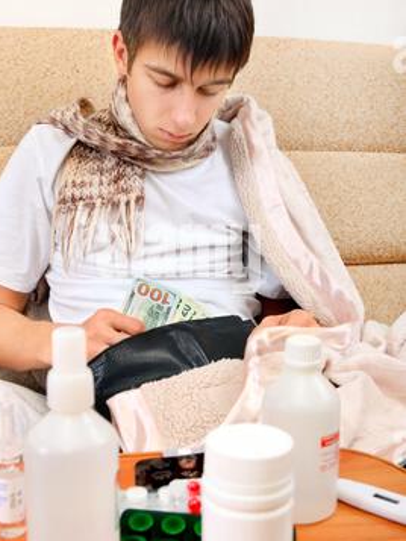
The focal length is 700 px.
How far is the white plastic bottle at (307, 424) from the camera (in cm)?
57.5
